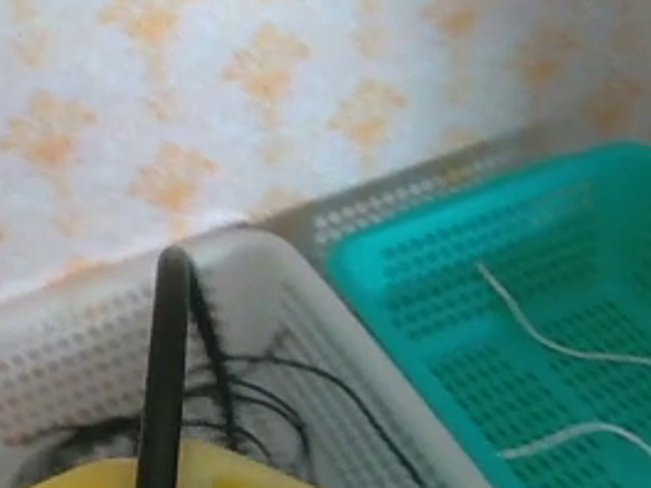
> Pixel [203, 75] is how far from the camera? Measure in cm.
~58.1 centimeters
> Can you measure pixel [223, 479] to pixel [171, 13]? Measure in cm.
~49.0 centimeters
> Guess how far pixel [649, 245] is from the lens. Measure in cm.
~72.8 centimeters
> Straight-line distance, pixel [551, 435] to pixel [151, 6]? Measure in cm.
~36.9 centimeters
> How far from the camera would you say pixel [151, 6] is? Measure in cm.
~53.4 centimeters
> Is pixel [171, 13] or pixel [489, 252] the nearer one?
Pixel [171, 13]
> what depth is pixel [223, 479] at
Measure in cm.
~8.6 centimeters
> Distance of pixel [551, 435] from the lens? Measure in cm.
~66.2 centimeters
